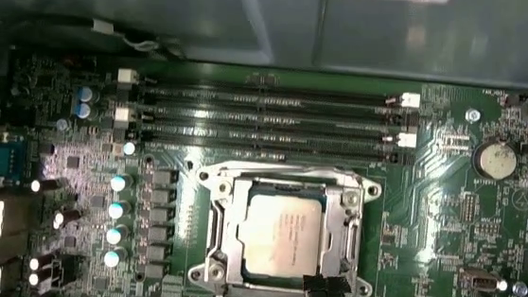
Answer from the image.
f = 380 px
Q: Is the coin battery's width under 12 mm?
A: nope
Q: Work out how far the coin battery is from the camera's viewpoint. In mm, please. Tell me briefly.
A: 203 mm or so.
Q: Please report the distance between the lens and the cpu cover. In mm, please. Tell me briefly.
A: 204 mm from the camera.
